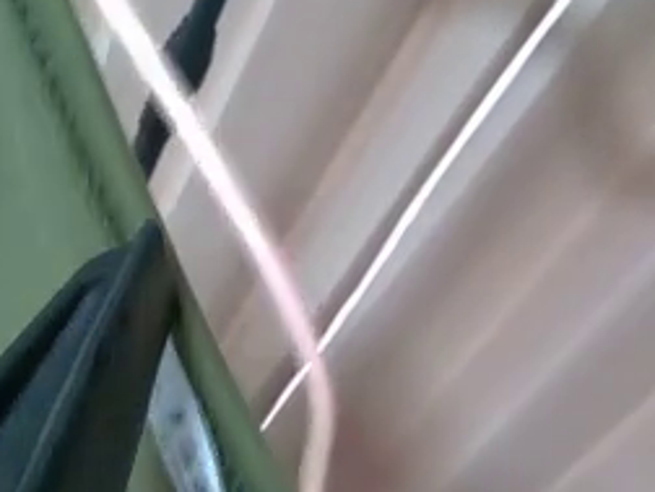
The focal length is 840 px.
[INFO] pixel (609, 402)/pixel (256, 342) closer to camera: Pixel (609, 402).
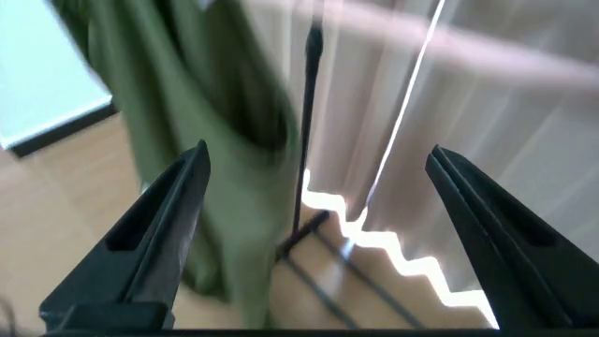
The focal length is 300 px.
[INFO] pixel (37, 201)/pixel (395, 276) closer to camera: Pixel (395, 276).
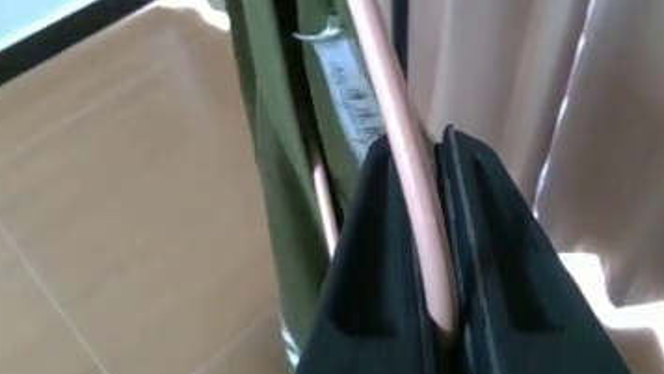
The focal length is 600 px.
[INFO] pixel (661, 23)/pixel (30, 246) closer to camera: Pixel (661, 23).
